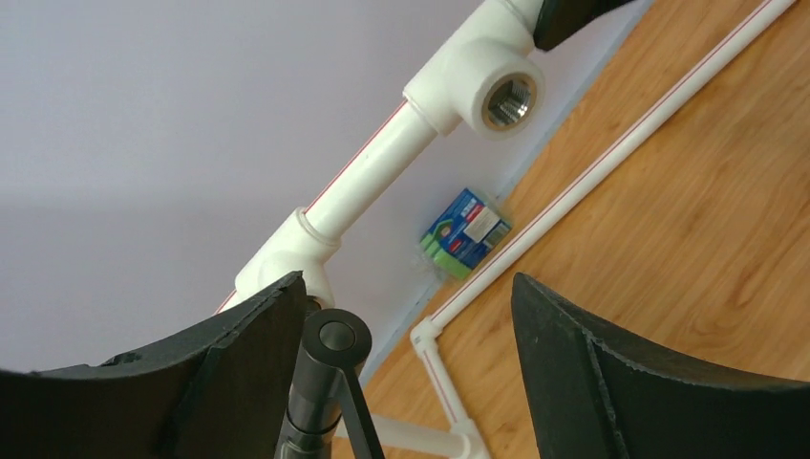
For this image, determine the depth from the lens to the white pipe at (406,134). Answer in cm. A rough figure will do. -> The camera is 21 cm from the white pipe at (406,134).
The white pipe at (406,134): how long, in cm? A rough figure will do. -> 8 cm or so.
